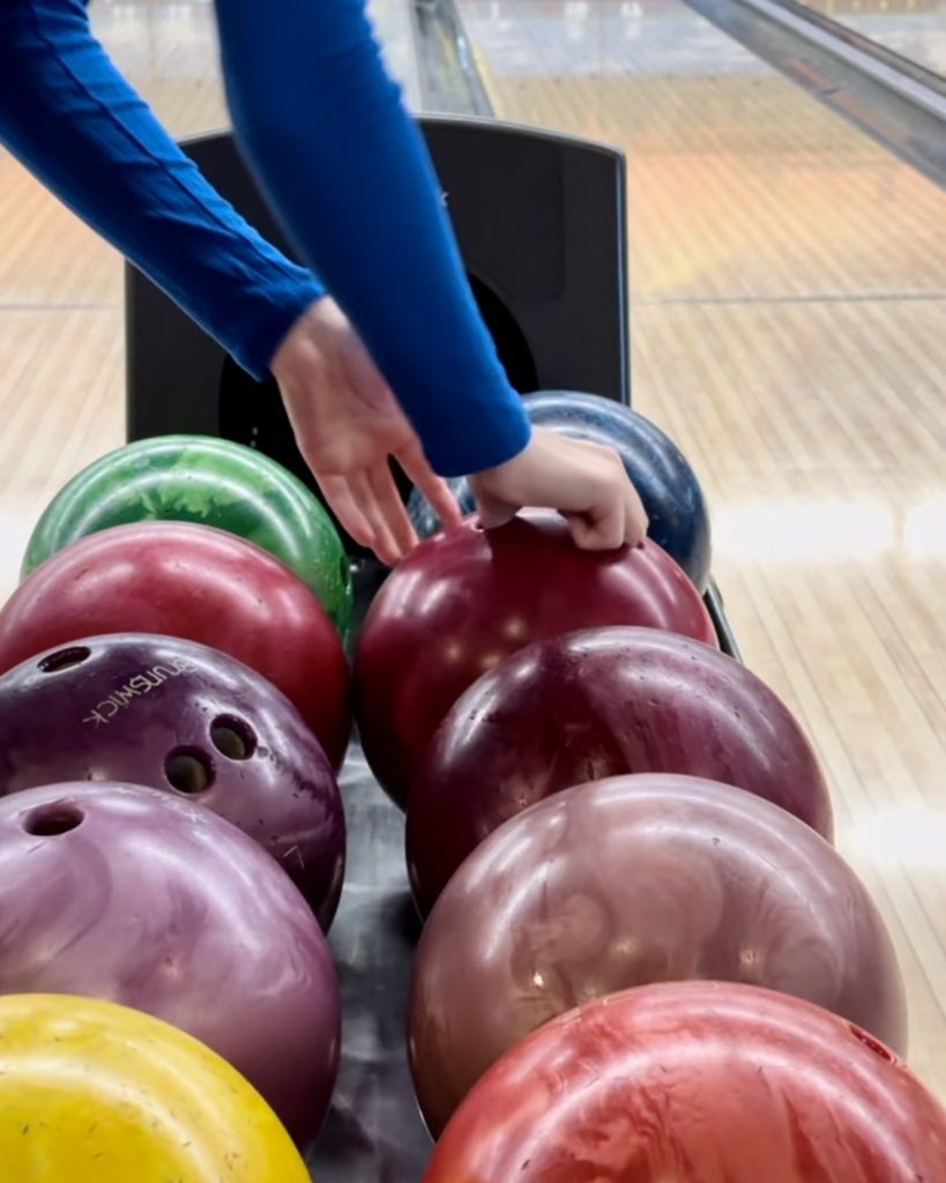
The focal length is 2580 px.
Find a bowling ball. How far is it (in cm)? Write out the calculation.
Pixel: (639, 921)
Endpoints: (415, 959), (858, 885)
Span in the image = sqrt((858 - 415)^2 + (959 - 885)^2) = 449 px
True span ≈ 20.7 cm
Depth = focal length * true span / span in the image = 2580 * 20.7 / 449 = 118.9 cm
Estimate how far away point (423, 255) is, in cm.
114.1
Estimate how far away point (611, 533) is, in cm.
146.1
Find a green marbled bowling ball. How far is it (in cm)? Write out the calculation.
Pixel: (202, 501)
Endpoints: (67, 483), (337, 533)
Span in the image = sqrt((337 - 67)^2 + (533 - 483)^2) = 275 px
True span ≈ 17.9 cm
Depth = focal length * true span / span in the image = 2580 * 17.9 / 275 = 167.9 cm
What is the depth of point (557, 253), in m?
2.04
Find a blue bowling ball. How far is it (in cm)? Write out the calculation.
Pixel: (640, 463)
Endpoints: (415, 490), (704, 497)
Span in the image = sqrt((704 - 415)^2 + (497 - 490)^2) = 289 px
True span ≈ 19.8 cm
Depth = focal length * true span / span in the image = 2580 * 19.8 / 289 = 176.8 cm
